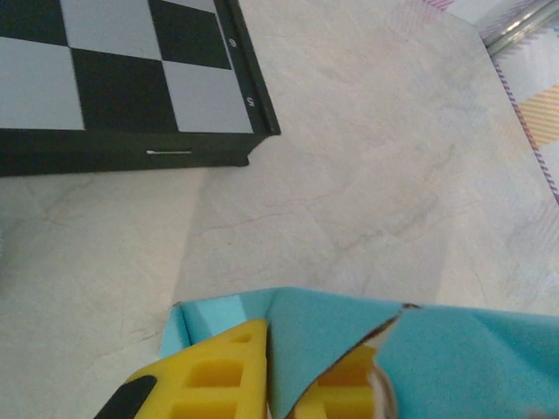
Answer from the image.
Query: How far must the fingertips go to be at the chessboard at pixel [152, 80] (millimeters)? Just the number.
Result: 132
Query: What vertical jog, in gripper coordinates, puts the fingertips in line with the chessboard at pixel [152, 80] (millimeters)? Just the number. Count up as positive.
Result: 57
